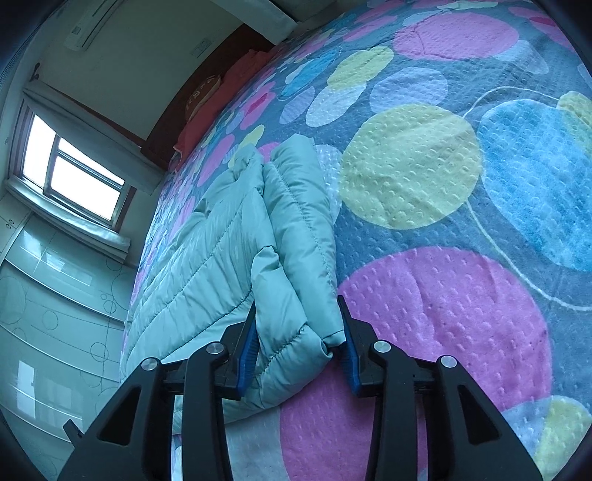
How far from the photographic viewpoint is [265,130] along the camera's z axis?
0.333 m

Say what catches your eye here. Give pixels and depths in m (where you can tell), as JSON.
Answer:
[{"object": "window", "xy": [70, 174]}, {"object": "coat", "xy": [229, 252], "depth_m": 0.153}]

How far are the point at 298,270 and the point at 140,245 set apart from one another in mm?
2657

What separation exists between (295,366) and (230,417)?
76 millimetres

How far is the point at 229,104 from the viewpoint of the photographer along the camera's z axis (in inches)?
38.98

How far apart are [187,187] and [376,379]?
0.720 meters

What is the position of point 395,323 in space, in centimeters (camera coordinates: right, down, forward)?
(4.5, 3.5, 9.7)

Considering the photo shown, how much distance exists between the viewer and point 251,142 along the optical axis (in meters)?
0.355

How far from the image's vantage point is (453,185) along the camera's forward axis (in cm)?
9.9

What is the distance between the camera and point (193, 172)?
2.200 feet

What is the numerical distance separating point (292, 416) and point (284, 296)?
0.245 feet

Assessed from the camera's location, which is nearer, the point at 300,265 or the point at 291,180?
the point at 300,265

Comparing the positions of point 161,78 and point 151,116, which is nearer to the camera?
point 161,78

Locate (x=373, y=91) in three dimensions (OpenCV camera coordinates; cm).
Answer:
(7.0, -15.0, 17.2)

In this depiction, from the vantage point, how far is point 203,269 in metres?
0.169

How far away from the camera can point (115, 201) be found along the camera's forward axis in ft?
5.887

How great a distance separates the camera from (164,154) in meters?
1.540

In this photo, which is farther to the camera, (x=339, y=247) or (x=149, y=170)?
(x=149, y=170)
